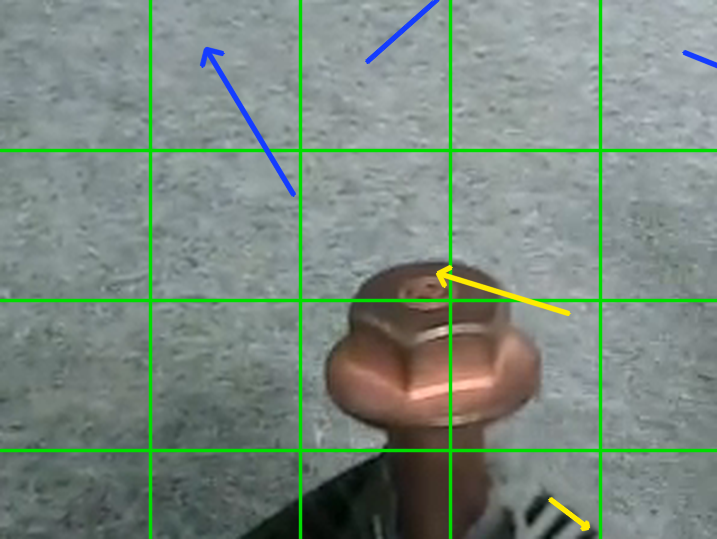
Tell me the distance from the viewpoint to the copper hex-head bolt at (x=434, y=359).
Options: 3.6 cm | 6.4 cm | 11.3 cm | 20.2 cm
11.3 cm
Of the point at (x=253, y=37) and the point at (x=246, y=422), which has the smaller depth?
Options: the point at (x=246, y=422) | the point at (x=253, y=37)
the point at (x=246, y=422)
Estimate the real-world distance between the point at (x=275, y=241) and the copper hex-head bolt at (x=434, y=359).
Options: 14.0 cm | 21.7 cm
21.7 cm
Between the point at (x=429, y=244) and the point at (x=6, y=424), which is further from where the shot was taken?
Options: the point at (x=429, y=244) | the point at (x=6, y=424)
the point at (x=429, y=244)
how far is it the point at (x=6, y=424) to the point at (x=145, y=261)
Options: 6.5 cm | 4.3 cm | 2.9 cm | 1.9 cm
6.5 cm
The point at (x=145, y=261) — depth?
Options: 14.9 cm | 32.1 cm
32.1 cm
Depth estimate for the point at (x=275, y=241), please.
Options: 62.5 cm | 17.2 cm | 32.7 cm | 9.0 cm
32.7 cm
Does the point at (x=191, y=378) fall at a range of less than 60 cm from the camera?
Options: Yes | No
Yes
